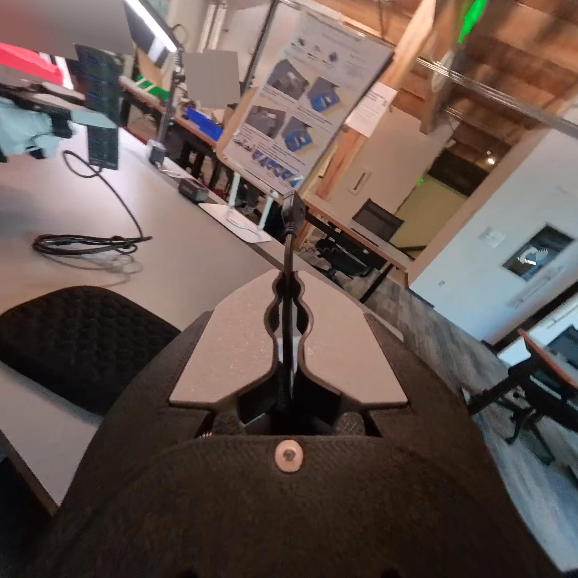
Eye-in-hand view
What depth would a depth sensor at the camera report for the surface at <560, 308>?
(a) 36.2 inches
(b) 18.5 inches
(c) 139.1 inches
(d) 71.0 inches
(c)

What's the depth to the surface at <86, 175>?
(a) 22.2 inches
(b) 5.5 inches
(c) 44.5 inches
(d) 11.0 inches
(a)

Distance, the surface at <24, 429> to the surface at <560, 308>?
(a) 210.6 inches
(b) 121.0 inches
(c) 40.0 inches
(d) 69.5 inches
(a)

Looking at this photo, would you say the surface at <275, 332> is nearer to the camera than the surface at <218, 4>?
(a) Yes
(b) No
(a)

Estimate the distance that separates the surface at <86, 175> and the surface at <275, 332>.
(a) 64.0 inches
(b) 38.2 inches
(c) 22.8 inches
(c)

